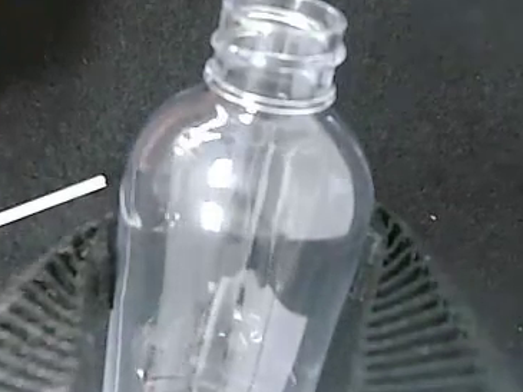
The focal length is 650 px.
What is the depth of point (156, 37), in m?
0.190
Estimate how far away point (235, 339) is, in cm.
12.0
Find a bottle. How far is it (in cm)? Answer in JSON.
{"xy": [248, 190], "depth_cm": 11.3}
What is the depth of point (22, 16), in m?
0.189
